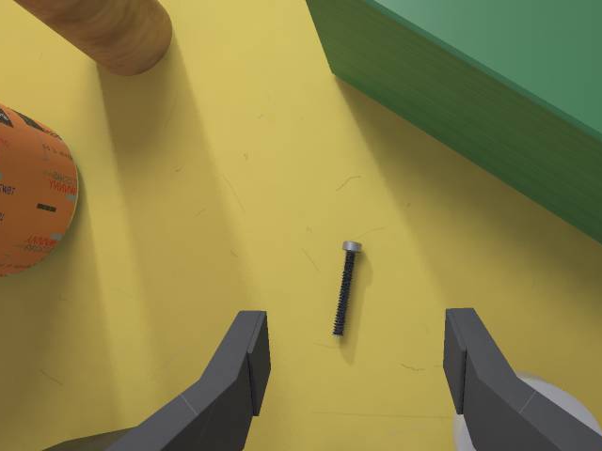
In the left-right direction, the bolt at pixel (345, 286) is displaced from the claw by 3 millimeters to the left.
Relative to my fingers, the block at pixel (576, 112) is on my right.
The side offset from the fingertips to the surface at (45, 18) works out to 115 millimeters to the left.
The lateral correction needed for the surface at (170, 71) is to the left.
